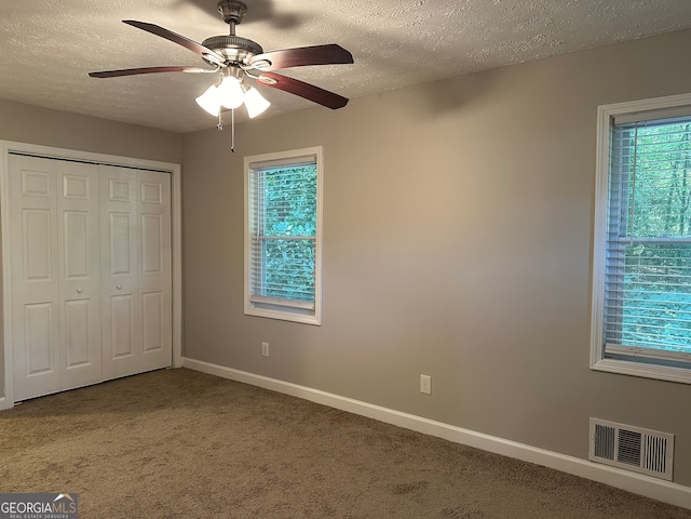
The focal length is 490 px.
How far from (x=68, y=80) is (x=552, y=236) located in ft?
10.5

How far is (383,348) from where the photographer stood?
3502mm

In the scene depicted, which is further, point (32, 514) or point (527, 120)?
point (527, 120)

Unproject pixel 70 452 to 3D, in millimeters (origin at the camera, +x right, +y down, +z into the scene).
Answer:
(-1683, 1180, 2984)

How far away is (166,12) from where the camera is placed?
2.24 m

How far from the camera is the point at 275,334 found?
4.17 m

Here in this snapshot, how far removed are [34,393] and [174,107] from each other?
2.56 meters

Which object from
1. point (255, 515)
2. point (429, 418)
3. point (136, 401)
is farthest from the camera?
point (136, 401)

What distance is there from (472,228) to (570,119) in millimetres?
820

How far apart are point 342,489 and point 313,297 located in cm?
168

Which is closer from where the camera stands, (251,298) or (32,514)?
(32,514)

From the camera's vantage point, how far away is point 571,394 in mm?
2742

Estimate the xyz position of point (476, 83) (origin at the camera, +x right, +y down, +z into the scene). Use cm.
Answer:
(82, -109, 303)

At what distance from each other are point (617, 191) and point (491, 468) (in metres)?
1.69

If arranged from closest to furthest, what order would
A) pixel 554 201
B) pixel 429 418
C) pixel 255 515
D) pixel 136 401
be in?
1. pixel 255 515
2. pixel 554 201
3. pixel 429 418
4. pixel 136 401

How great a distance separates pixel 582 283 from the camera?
2.69 metres

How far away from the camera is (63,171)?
402 centimetres

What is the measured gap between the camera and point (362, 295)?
3598 millimetres

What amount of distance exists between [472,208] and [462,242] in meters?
0.23

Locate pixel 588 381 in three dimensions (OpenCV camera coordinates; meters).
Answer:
(1.34, 0.67, 2.69)

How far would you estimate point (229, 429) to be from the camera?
3340mm

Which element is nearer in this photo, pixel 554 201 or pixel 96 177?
pixel 554 201

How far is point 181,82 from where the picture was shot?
320cm
